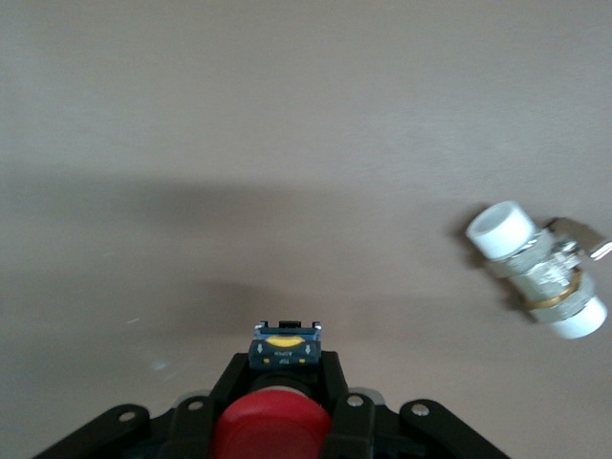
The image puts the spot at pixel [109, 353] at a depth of 269 mm.
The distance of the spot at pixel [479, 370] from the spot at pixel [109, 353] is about 273 mm.
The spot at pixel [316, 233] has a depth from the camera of 255 mm.
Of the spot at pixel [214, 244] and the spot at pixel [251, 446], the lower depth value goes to the spot at pixel [251, 446].
